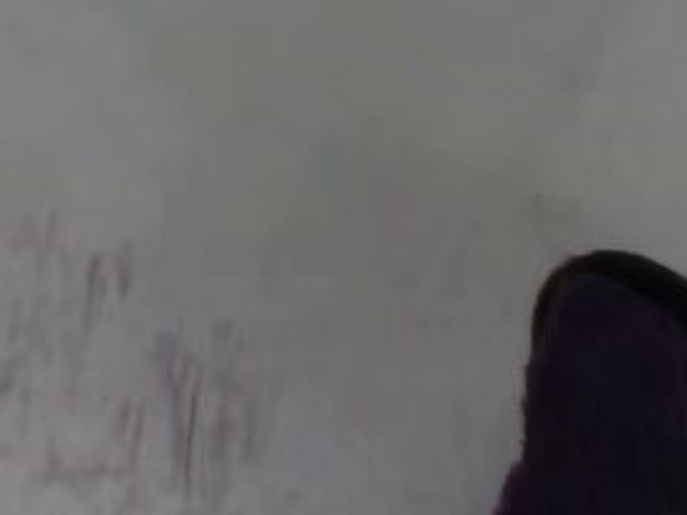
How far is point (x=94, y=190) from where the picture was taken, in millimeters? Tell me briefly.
Looking through the camera, point (x=94, y=190) is about 263 millimeters away.
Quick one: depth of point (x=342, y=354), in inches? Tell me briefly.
From the viewpoint of this photo, point (x=342, y=354) is 9.8 inches away.
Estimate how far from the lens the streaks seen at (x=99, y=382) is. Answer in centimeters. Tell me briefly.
The distance between the lens and the streaks seen at (x=99, y=382) is 25.0 centimeters.
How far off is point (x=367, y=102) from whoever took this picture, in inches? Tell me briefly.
Looking through the camera, point (x=367, y=102) is about 10.6 inches away.
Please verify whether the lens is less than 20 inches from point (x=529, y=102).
Yes
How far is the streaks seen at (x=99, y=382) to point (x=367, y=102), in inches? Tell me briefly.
Straight-line distance, the streaks seen at (x=99, y=382) to point (x=367, y=102): 2.7 inches.
